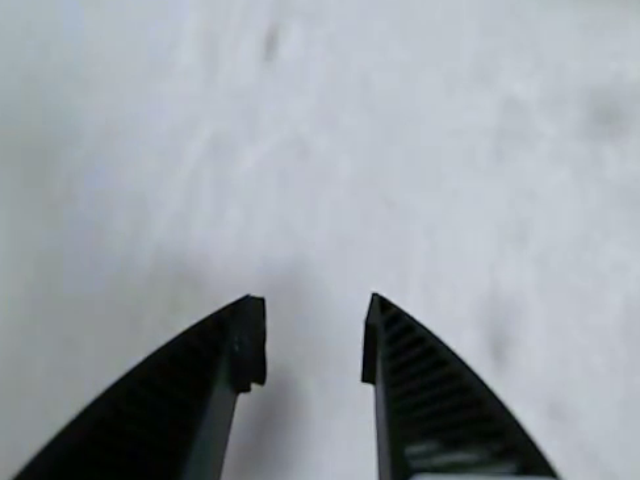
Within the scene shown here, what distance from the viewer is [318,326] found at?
155mm

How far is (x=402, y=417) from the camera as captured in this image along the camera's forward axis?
9.5 cm

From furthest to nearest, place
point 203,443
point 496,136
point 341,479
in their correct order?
1. point 496,136
2. point 341,479
3. point 203,443

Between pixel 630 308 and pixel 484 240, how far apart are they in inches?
1.48

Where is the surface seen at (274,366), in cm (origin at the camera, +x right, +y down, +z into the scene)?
(-1.2, 3.2, 15.3)

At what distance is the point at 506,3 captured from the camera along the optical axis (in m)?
0.178

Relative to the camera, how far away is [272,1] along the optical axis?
7.32 inches

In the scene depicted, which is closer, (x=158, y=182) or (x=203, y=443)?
(x=203, y=443)

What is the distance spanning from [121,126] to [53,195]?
0.094ft

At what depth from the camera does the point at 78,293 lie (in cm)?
16.4

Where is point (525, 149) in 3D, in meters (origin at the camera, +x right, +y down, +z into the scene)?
(0.056, -0.025, 0.164)

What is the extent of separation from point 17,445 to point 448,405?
11.7cm

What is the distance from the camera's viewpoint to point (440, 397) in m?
0.100

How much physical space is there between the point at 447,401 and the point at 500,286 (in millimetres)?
62

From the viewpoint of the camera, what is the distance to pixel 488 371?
5.81 inches

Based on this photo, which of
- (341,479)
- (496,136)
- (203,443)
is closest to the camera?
(203,443)

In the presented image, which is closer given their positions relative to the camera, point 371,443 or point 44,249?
point 371,443

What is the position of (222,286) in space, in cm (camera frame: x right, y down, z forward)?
(-2.6, 1.3, 16.0)

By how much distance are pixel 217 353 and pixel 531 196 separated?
0.310 feet

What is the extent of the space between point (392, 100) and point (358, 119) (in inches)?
0.44

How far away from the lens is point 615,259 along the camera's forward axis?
0.153 m

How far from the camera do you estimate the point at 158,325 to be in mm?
159
